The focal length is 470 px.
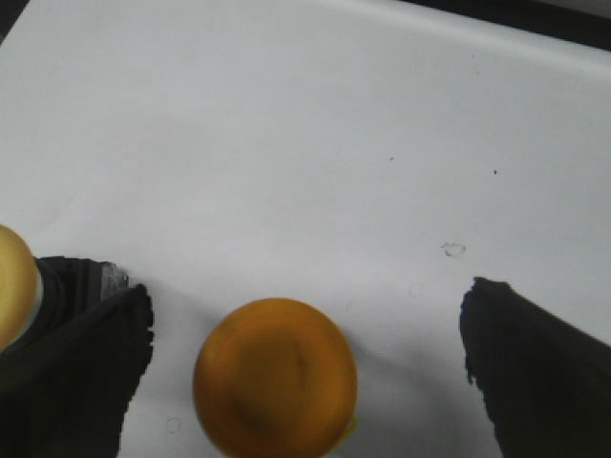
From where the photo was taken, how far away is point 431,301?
187mm

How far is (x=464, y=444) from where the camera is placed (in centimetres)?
17.0

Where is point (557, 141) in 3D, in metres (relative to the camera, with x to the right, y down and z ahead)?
(0.111, -0.029, 0.209)

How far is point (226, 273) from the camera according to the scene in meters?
0.192

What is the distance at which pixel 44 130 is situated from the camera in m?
0.217

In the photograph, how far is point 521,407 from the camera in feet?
0.277

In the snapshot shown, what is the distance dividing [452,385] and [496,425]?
8.8 cm

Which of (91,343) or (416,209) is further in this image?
(416,209)

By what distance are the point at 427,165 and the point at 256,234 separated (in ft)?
0.265

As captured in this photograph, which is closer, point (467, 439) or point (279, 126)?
point (467, 439)

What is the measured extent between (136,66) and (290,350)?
0.174 m

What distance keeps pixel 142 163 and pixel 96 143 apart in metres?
0.024

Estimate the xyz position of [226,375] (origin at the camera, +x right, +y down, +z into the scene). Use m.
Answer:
(-0.018, 0.039, 0.109)

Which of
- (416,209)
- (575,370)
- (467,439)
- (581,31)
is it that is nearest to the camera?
(575,370)

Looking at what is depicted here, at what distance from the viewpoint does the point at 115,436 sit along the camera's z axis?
3.51 inches

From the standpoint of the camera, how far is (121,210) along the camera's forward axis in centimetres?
20.3

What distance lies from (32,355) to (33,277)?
56mm

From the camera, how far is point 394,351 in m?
0.181

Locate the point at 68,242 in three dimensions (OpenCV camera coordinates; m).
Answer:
(-0.100, 0.015, 0.198)

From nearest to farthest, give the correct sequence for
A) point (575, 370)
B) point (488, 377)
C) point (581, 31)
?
point (575, 370), point (488, 377), point (581, 31)

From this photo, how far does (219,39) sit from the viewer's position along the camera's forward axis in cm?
23.2

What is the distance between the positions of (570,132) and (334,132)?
0.105 metres
